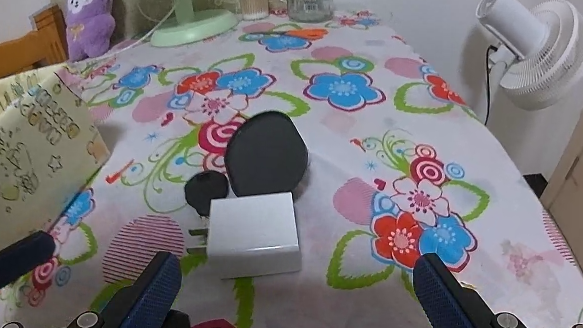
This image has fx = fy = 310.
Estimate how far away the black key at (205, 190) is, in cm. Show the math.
Physical span ≈ 3.2 cm
Edges: (190, 206), (222, 173)
Span in the image = √((222 - 190)² + (206 - 173)²) = 46 px
Depth = focal length · physical span / span in the image = 310 · 3.2 / 46 = 21.6 cm
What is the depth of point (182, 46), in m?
0.458
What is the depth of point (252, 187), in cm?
18.8
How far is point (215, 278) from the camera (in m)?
0.157
